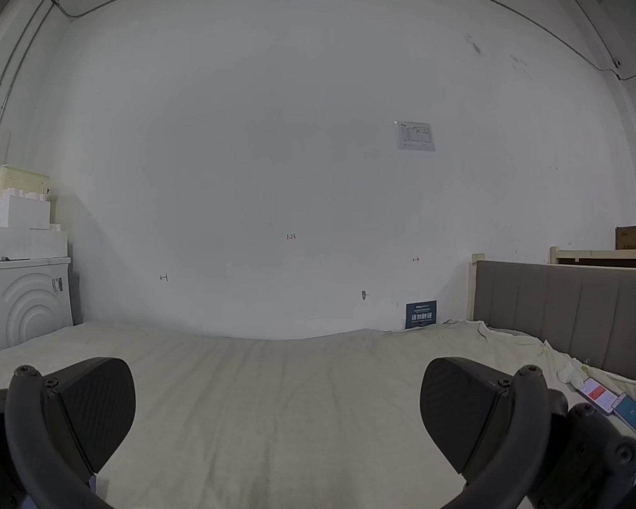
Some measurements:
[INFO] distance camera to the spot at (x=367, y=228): 47.5 inches
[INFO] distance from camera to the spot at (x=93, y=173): 41.3 inches
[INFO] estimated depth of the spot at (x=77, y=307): 41.8 inches
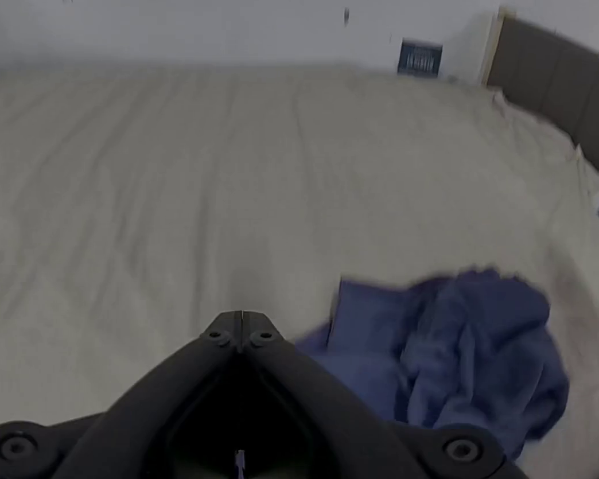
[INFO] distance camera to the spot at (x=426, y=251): 16.5 inches
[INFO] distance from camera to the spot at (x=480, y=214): 19.1 inches
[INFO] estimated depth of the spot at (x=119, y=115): 22.2 inches
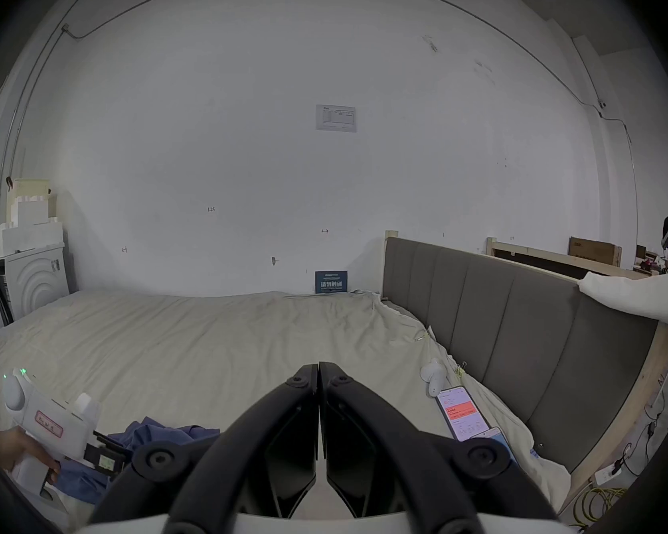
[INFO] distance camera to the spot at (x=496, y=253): 52.7 inches
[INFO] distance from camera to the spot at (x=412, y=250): 33.5 inches
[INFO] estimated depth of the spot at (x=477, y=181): 50.1 inches
